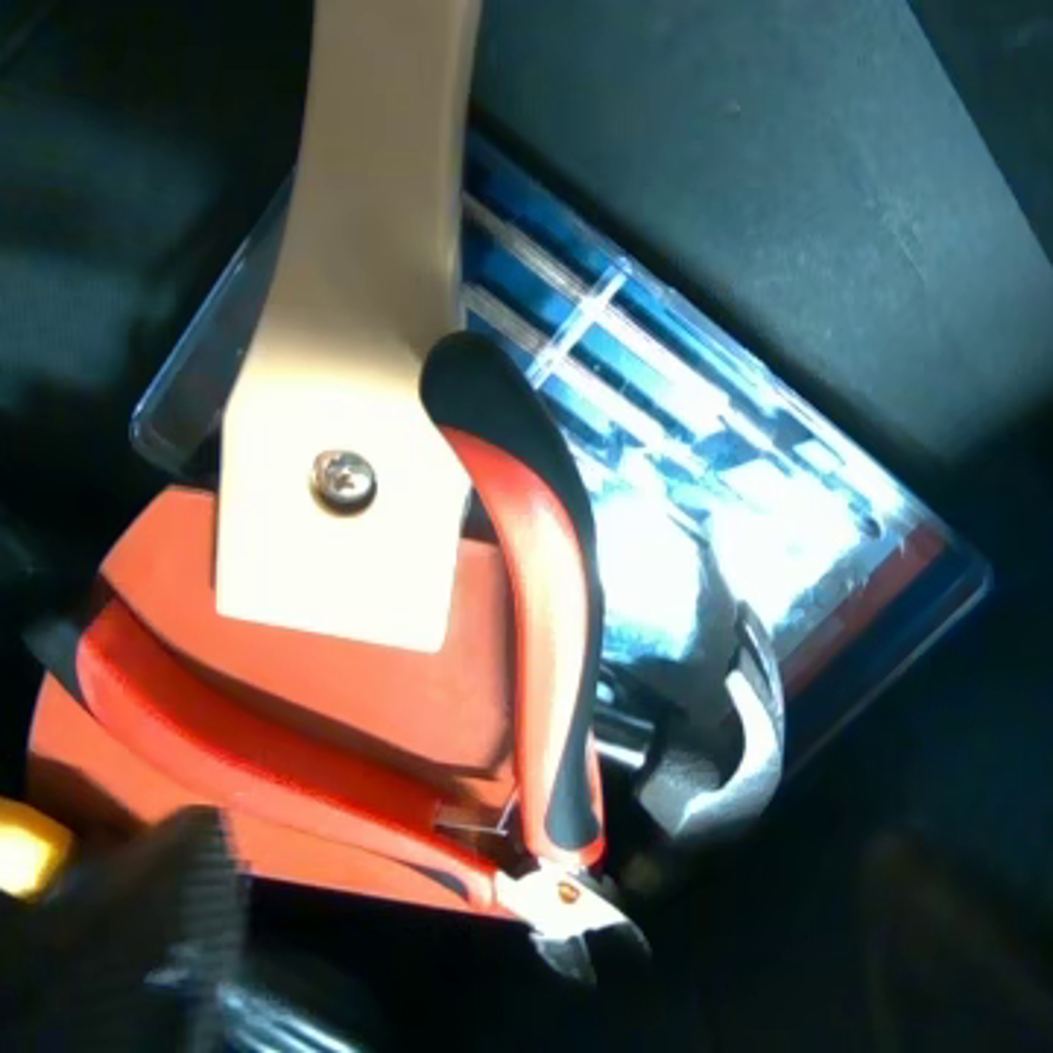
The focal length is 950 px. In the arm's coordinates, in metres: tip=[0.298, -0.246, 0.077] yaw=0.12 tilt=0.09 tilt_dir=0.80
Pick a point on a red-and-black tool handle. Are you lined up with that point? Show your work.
Red-and-black tool handle: at (487, 410)
Going straight down, the gripper lands at: (533, 676)
Gap right in the picture ≈ -0.006 m
Gap up in the picture ≈ 0.037 m
Picture right, in the arm's axes = (cos(yaw), sin(yaw)) = (cos(0.12), sin(0.12)) = (0.993, 0.120)
Picture up, in the arm's axes = (-sin(yaw), cos(yaw)) = (-0.120, 0.993)
Move = gap right * picture right + gap up * picture up = -0.006 * (0.993, 0.120) + 0.037 * (-0.120, 0.993) = (-0.010, 0.036) m
Target = tip + move = (0.298, -0.246) + (-0.010, 0.036) = (0.288, -0.210) m
Length of the move = sqrt((-0.010)^2 + 0.036^2) = 0.037 m
Lined up (within 0.02 m)? 0.037 >= 0.02, so no
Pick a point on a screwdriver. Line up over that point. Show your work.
Screwdriver: at (7, 843)
Going straight down, the gripper lands at: (533, 676)
Gap right in the picture ≈ -0.081 m
Gap up in the picture ≈ -0.035 m
Picture right, in the arm's axes = (cos(yaw), sin(yaw)) = (cos(0.12), sin(0.12)) = (0.993, 0.120)
Picture up, in the arm's axes = (-sin(yaw), cos(yaw)) = (-0.120, 0.993)
Move = gap right * picture right + gap up * picture up = -0.081 * (0.993, 0.120) + (-0.035) * (-0.120, 0.993) = (-0.076, -0.044) m
Target = tip + move = (0.298, -0.246) + (-0.076, -0.044) = (0.222, -0.290) m
Length of the move = sqrt((-0.076)^2 + (-0.044)^2) = 0.088 m
Lined up before the move (within 0.02 m)? 0.088 >= 0.02, so no
